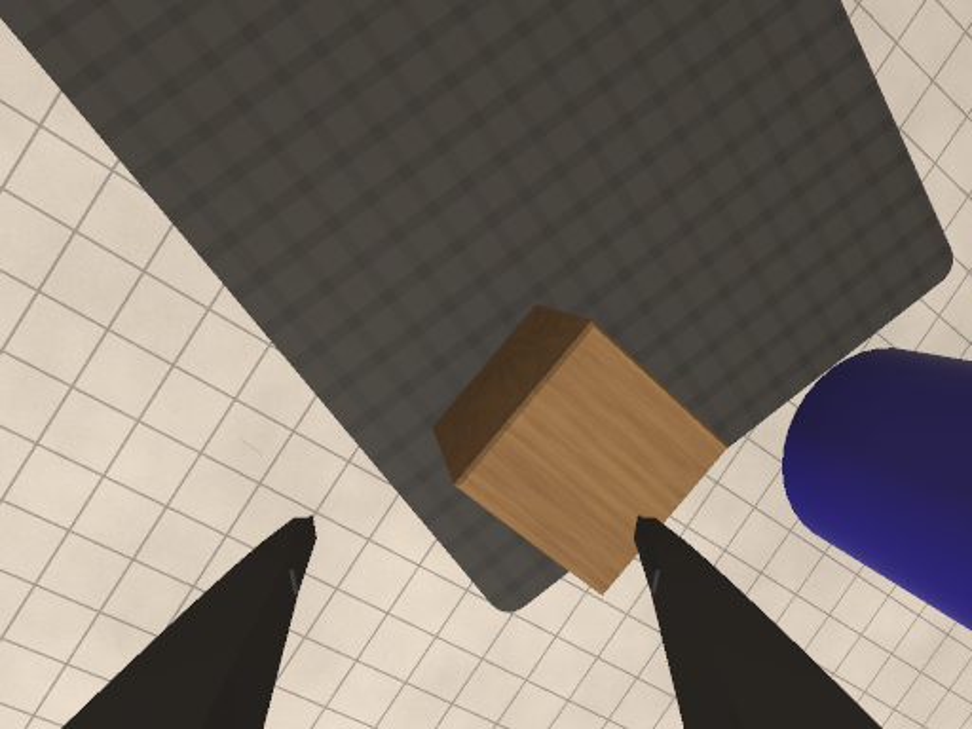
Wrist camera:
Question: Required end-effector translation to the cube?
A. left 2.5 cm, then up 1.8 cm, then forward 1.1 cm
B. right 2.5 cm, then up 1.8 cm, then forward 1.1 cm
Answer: B.

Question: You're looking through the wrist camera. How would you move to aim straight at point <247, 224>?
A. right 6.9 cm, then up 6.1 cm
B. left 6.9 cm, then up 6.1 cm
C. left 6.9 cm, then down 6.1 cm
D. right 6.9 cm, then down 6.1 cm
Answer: B.

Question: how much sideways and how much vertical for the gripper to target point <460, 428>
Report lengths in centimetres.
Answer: Left 0.5 cm, then up 0.9 cm.

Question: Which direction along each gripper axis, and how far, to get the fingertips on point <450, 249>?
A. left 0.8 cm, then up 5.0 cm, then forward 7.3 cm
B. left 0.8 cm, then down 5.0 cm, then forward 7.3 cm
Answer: A.

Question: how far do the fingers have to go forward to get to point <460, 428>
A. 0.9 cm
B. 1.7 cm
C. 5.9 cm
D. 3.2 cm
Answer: D.

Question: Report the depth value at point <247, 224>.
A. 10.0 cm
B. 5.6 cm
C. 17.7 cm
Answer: C.

